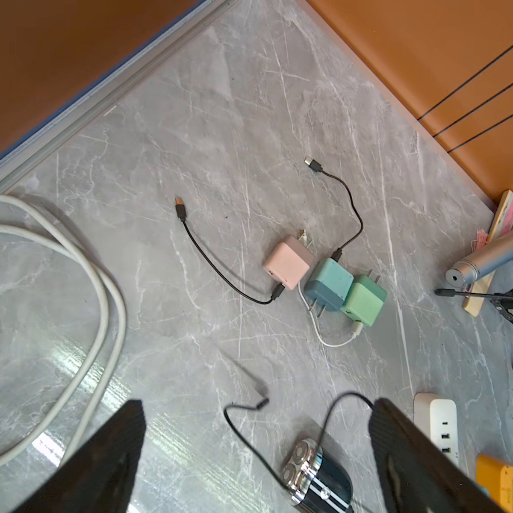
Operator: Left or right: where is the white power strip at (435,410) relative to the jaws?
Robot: right
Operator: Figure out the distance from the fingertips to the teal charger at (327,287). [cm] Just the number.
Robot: 24.2
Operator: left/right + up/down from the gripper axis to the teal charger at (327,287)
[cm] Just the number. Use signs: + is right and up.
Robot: (7.6, -9.2)
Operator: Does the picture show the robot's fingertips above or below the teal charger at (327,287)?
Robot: below
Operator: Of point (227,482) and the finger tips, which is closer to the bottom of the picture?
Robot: point (227,482)
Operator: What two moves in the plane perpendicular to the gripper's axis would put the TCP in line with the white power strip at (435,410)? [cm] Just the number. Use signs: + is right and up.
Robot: (20.8, -22.1)
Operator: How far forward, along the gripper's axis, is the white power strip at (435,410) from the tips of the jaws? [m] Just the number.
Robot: 0.161
